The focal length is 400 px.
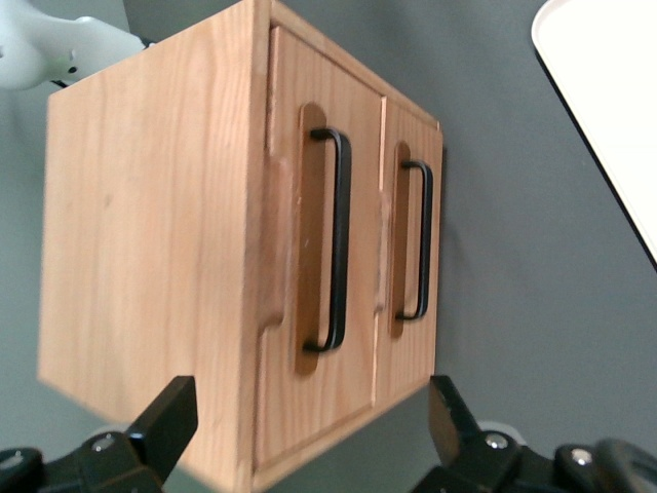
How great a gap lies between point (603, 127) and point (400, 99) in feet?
0.70

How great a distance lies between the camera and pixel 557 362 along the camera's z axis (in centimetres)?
43.5

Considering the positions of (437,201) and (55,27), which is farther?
(55,27)

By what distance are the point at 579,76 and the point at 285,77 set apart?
341mm

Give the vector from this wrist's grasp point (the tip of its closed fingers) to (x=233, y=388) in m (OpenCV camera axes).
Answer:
(-0.056, 0.040, 0.104)

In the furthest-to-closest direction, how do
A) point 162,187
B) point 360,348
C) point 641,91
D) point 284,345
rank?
1. point 641,91
2. point 360,348
3. point 162,187
4. point 284,345

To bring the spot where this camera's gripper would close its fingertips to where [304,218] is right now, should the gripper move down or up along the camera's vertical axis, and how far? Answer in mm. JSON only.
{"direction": "up", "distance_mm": 75}

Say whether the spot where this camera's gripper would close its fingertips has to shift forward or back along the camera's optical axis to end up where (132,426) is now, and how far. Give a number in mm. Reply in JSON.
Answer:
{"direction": "back", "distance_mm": 47}

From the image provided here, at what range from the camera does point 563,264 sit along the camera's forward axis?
1.420ft

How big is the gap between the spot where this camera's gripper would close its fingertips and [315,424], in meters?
0.18

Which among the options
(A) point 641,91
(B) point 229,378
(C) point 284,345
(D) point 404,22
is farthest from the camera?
(D) point 404,22

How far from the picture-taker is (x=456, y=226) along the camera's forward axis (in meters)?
0.51

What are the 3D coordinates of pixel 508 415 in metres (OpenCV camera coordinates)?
(0.207, 0.199, 0.464)

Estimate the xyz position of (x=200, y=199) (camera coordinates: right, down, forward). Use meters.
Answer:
(-0.095, -0.034, 0.283)

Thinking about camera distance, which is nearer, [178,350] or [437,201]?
[178,350]

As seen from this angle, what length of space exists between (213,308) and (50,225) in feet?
1.03

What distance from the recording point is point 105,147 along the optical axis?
1.233 ft

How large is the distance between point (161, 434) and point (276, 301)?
6.50 inches

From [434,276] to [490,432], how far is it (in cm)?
40.6

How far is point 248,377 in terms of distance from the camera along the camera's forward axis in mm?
260

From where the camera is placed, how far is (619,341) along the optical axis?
40.1 cm

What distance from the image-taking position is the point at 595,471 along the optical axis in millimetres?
84

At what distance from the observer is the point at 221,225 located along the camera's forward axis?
26.9 centimetres

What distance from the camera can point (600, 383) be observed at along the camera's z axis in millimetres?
411

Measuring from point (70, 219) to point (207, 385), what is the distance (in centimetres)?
28.0

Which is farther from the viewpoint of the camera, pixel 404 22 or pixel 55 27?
pixel 55 27

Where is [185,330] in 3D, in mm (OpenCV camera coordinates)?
(-110, 62, 293)
